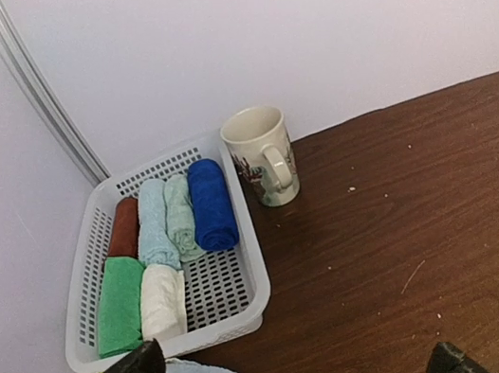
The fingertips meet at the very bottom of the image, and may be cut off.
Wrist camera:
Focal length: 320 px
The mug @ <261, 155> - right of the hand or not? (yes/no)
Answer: No
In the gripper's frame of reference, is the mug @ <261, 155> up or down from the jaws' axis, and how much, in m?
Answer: Go 0.032 m down.
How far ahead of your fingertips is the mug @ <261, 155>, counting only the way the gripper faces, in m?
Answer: Close to 0.341 m.
